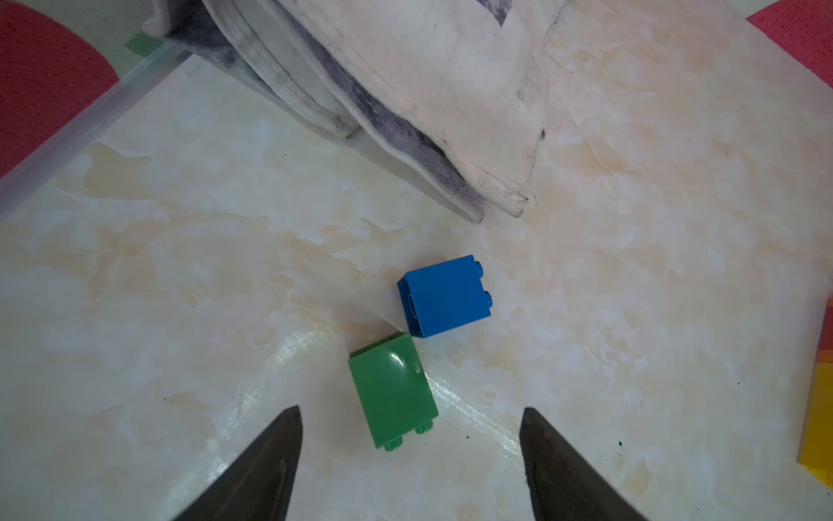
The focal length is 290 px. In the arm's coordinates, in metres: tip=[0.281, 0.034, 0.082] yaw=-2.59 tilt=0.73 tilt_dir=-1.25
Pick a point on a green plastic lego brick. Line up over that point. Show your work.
Green plastic lego brick: pixel (393, 397)
Where the gripper would land: (392, 393)
Offset right in the image ≈ 0.001 m
Offset up in the image ≈ -0.002 m
Image right, in the arm's axes = (cos(yaw), sin(yaw)) = (cos(-2.59), sin(-2.59)) = (-0.852, -0.524)
Image up, in the arm's axes = (-sin(yaw), cos(yaw)) = (0.524, -0.852)
Move = offset right · image right + offset up · image up = 0.001 · (-0.852, -0.524) + (-0.002) · (0.524, -0.852) = (-0.002, 0.001) m
New position = tip + move = (0.281, 0.034) + (-0.002, 0.001) = (0.279, 0.035) m
Distance to move = √((-0.002)² + 0.001²) = 0.002 m
Lined up already (within 0.02 m)? 0.002 < 0.02, so yes
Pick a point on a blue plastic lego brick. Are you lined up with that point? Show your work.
Blue plastic lego brick: pixel (444, 302)
Where the gripper would land: (392, 393)
Offset right in the image ≈ 0.027 m
Offset up in the image ≈ 0.040 m
Image right, in the arm's axes = (cos(yaw), sin(yaw)) = (cos(-2.59), sin(-2.59)) = (-0.852, -0.524)
Image up, in the arm's axes = (-sin(yaw), cos(yaw)) = (0.524, -0.852)
Move = offset right · image right + offset up · image up = 0.027 · (-0.852, -0.524) + 0.040 · (0.524, -0.852) = (-0.002, -0.048) m
New position = tip + move = (0.281, 0.034) + (-0.002, -0.048) = (0.279, -0.014) m
Distance to move = √((-0.002)² + (-0.048)²) = 0.048 m
Lined up (within 0.02 m)? 0.048 ≥ 0.02, so no
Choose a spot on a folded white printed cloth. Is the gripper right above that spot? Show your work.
Folded white printed cloth: pixel (405, 89)
Where the gripper would land: (392, 393)
Offset right in the image ≈ 0.003 m
Offset up in the image ≈ 0.140 m
Image right, in the arm's axes = (cos(yaw), sin(yaw)) = (cos(-2.59), sin(-2.59)) = (-0.852, -0.524)
Image up, in the arm's axes = (-sin(yaw), cos(yaw)) = (0.524, -0.852)
Move = offset right · image right + offset up · image up = 0.003 · (-0.852, -0.524) + 0.140 · (0.524, -0.852) = (0.071, -0.121) m
New position = tip + move = (0.281, 0.034) + (0.071, -0.121) = (0.352, -0.087) m
Distance to move = √(0.071² + (-0.121)²) = 0.140 m
Lined up (within 0.02 m)? 0.140 ≥ 0.02, so no
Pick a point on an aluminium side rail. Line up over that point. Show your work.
Aluminium side rail: pixel (89, 121)
Where the gripper would land: (392, 393)
Offset right in the image ≈ -0.171 m
Offset up in the image ≈ 0.136 m
Image right, in the arm's axes = (cos(yaw), sin(yaw)) = (cos(-2.59), sin(-2.59)) = (-0.852, -0.524)
Image up, in the arm's axes = (-sin(yaw), cos(yaw)) = (0.524, -0.852)
Move = offset right · image right + offset up · image up = -0.171 · (-0.852, -0.524) + 0.136 · (0.524, -0.852) = (0.217, -0.026) m
New position = tip + move = (0.281, 0.034) + (0.217, -0.026) = (0.498, 0.008) m
Distance to move = √(0.217² + (-0.026)²) = 0.219 m
Lined up already (within 0.02 m)? 0.219 ≥ 0.02, so no
